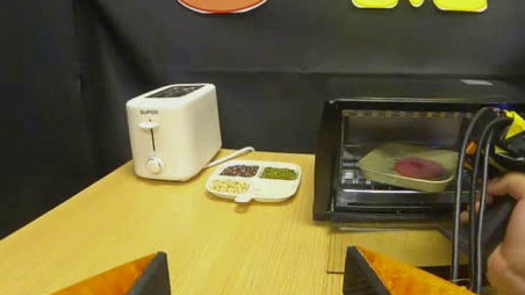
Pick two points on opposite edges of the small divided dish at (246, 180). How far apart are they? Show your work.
Actual size ≈ 14.7 cm
Edge pixels: (206, 182), (299, 182)
Size in the image = 299 − 206 = 93 px
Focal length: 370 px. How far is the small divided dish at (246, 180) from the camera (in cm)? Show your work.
Distance from the camera = focal length × actual size ÷ size in the image = 370 × 14.7 ÷ 93 = 58.5 cm
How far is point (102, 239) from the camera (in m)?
0.418
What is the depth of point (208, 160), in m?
0.691
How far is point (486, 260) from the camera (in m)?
0.230
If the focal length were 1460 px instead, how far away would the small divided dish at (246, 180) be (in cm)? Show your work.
Distance from the camera = focal length × actual size ÷ size in the image = 1460 × 14.7 ÷ 93 = 230.8 cm
